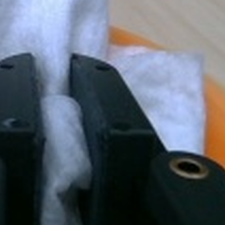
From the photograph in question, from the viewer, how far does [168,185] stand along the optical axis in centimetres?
6.8

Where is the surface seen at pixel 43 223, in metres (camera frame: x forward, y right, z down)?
(0.082, -0.012, 0.019)

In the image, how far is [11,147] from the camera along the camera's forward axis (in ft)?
0.241

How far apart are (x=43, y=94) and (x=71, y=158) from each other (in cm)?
2.2

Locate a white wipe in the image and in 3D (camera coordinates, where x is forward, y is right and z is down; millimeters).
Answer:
(33,15), at (113, -20, -24)

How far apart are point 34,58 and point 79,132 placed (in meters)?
0.023

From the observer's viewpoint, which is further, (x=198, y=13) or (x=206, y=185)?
(x=198, y=13)

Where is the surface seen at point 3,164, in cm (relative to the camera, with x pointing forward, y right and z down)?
(6.8, -1.6, 0.8)

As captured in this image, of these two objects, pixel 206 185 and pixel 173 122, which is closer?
pixel 206 185

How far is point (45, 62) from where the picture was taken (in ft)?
0.337

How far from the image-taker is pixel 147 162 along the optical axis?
7.8cm

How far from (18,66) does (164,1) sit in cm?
23.6

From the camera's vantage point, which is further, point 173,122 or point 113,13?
point 113,13

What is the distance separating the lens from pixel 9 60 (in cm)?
9.6

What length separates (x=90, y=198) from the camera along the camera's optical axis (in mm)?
82

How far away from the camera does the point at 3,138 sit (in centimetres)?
7.3

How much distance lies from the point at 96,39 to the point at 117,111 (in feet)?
0.139

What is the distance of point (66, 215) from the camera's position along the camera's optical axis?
85 millimetres
